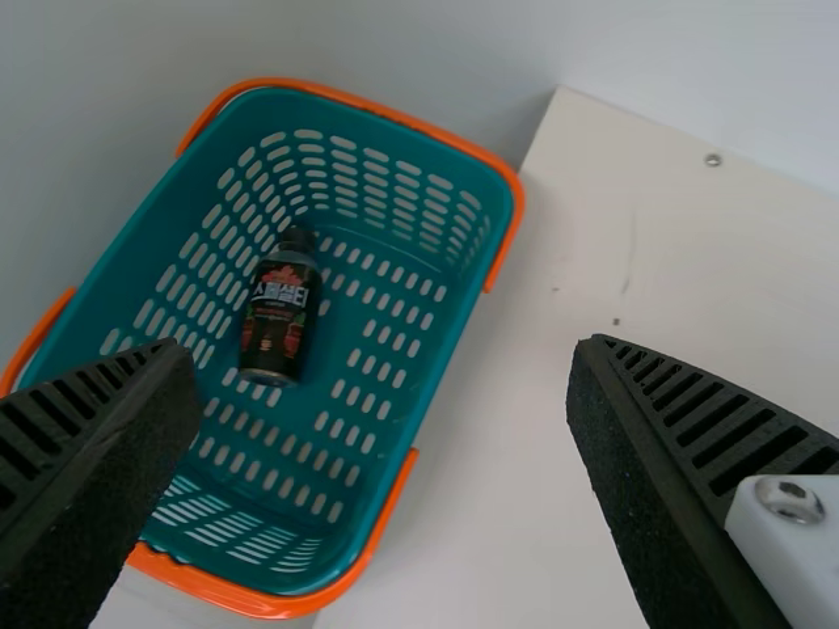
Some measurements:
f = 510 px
Prompt: Is the bottle at 279,308 closer to the image's left edge than to its right edge?
Response: Yes

Prompt: To push the bottle at 279,308 off the nearer of the photo's left and right edges, which side of it do I poke, left or right?
Response: Right

